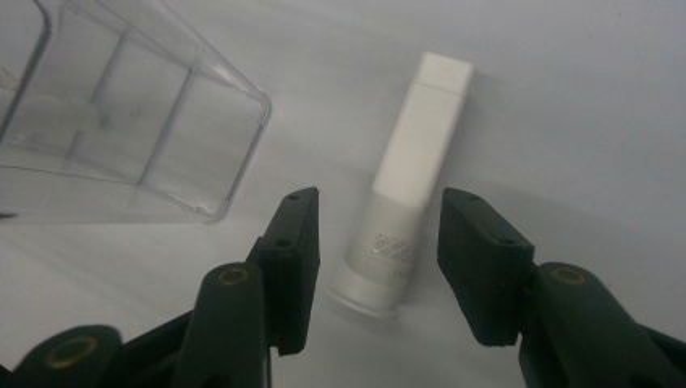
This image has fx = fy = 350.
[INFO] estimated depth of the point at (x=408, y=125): 12 cm
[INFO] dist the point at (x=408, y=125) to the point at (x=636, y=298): 10 cm
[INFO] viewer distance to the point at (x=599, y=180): 12 cm
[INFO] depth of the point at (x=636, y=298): 12 cm
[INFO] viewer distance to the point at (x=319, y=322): 14 cm
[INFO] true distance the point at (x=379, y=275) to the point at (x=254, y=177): 7 cm
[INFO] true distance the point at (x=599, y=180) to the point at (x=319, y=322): 11 cm
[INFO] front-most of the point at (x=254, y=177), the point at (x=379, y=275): the point at (x=379, y=275)
